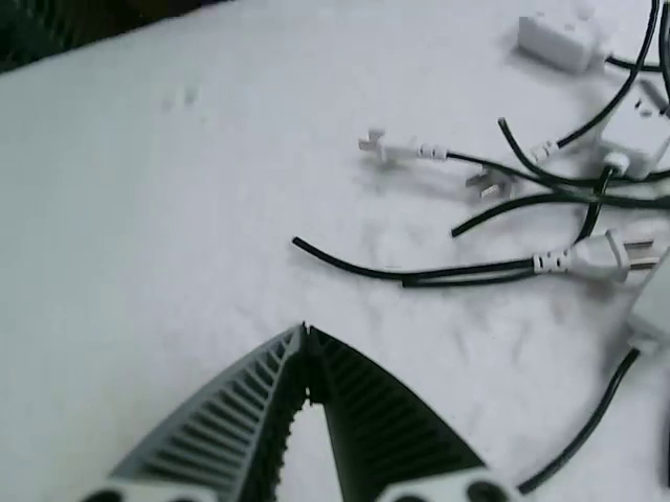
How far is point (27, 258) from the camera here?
1.075 ft

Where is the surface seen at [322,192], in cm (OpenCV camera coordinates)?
(-0.8, -3.6, 29.0)

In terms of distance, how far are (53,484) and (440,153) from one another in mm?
266

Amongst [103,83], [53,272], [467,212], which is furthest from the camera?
[103,83]

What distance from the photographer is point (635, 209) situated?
0.234 m

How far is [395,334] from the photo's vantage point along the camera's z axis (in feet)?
0.765

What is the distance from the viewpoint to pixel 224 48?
39.2 cm

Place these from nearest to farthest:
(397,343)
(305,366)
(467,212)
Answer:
(305,366), (397,343), (467,212)

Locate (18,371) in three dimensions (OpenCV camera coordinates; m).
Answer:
(-0.189, 0.071, 0.281)

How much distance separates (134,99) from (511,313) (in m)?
0.335

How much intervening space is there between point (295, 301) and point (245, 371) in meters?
0.150

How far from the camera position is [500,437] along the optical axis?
19.9 cm

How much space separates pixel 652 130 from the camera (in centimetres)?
22.9

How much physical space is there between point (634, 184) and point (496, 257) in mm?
79

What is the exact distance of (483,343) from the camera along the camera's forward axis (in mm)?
220

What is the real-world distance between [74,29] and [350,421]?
0.957 metres

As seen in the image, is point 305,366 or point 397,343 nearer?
point 305,366

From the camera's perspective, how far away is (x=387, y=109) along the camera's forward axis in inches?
12.22

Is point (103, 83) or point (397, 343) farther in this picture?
point (103, 83)

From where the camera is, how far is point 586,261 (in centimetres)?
21.5

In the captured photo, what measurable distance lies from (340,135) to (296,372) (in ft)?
0.727

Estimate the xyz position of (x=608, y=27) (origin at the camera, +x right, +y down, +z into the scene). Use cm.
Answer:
(17.1, -14.1, 29.7)

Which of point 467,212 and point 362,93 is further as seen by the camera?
point 362,93
